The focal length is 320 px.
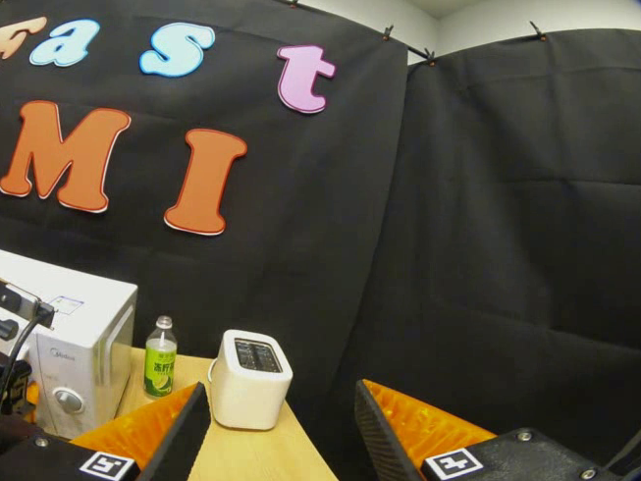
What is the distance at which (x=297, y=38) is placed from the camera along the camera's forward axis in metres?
0.763

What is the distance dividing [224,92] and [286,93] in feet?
0.554

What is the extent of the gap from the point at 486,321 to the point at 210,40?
3.557 ft

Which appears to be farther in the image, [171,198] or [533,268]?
[171,198]

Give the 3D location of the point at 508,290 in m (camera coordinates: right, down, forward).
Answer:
(0.437, 0.123, 0.615)

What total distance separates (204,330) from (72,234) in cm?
45.4

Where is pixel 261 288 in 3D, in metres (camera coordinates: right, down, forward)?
(-0.154, 0.143, 0.805)

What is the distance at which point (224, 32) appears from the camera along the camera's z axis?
674 millimetres

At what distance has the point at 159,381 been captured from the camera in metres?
0.493

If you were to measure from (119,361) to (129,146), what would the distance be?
0.558 m

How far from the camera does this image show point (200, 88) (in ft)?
2.211

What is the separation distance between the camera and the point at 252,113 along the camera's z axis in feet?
2.432

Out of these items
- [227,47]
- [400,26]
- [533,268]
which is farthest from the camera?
[400,26]

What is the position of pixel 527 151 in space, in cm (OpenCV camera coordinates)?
(52.6, -24.9, 62.5)

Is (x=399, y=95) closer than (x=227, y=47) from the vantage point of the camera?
No

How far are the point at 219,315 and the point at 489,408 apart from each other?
0.736 meters

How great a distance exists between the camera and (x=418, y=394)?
2.302 ft

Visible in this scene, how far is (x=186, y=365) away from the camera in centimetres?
68.4

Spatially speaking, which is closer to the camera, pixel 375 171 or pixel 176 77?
pixel 176 77

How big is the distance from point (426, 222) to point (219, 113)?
646 millimetres

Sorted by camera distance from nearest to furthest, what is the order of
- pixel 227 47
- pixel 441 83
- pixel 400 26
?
pixel 227 47, pixel 441 83, pixel 400 26

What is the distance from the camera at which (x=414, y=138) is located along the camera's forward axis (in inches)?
36.57

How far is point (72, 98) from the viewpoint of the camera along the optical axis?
53.2 cm
